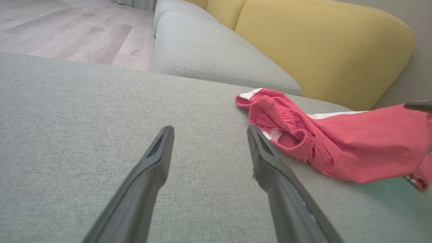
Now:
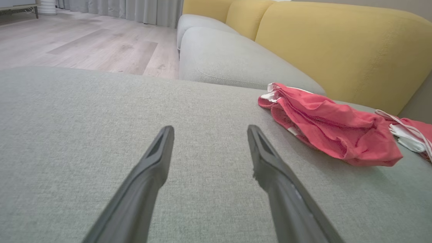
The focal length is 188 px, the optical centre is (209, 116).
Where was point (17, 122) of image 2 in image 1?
out of view
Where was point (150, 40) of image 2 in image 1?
[125, 22]
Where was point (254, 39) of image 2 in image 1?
[234, 28]
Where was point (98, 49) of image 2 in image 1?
[63, 29]
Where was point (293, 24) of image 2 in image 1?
[273, 15]
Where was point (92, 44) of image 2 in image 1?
[56, 24]
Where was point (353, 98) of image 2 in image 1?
[327, 96]
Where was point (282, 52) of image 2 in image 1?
[261, 44]
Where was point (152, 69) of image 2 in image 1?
[124, 55]
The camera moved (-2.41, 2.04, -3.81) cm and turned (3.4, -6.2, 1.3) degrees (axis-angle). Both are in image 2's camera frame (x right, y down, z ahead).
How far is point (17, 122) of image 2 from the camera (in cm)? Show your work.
In image 1: out of view, so can't triangulate
Estimated depth ~ 21.5 cm
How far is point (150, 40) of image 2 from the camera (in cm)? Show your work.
In image 1: (125, 22)
Lens distortion: small
With the camera's turn undone = (125, 22) rotated by (-3.4, 6.2, -1.3) degrees = (148, 41)
Shift in x = 148 - 150 = -2 px, too small to triangulate
Estimated depth ~ 230.7 cm
